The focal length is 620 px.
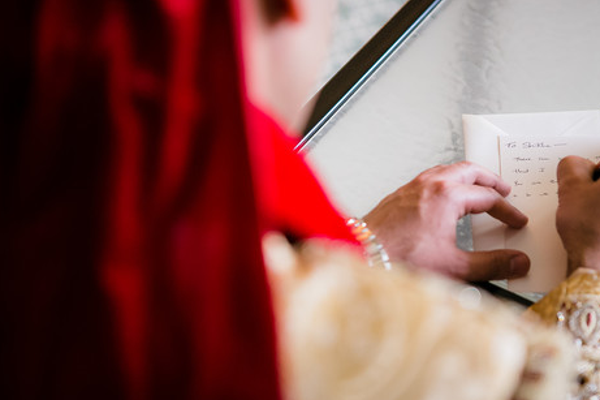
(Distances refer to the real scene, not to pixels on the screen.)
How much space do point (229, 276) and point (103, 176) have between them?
7cm

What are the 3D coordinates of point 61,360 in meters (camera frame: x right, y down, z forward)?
(-0.10, 0.07, 0.27)

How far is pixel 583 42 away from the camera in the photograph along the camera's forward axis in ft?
2.68

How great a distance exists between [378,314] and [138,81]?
5.9 inches

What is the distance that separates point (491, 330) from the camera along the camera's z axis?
27cm

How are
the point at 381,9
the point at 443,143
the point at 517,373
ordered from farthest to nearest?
the point at 381,9 → the point at 443,143 → the point at 517,373

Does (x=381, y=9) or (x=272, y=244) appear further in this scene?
(x=381, y=9)

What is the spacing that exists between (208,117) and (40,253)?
0.09 m

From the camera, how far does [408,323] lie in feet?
0.89

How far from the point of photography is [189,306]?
0.27 m

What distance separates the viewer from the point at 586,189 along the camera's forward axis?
0.55m

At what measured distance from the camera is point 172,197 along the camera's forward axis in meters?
0.28

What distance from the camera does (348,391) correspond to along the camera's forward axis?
0.87ft

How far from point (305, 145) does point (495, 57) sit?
11.2 inches

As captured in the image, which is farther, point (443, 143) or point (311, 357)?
point (443, 143)

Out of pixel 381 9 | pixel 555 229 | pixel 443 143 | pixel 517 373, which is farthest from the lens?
pixel 381 9

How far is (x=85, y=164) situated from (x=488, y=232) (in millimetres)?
457

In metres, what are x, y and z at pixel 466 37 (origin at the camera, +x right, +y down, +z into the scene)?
(0.23, -0.22, 0.86)

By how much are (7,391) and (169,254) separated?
0.09 meters

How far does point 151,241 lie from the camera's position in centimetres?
27

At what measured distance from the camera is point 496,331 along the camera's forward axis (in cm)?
27

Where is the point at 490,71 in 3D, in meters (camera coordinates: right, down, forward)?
(0.25, -0.17, 0.81)
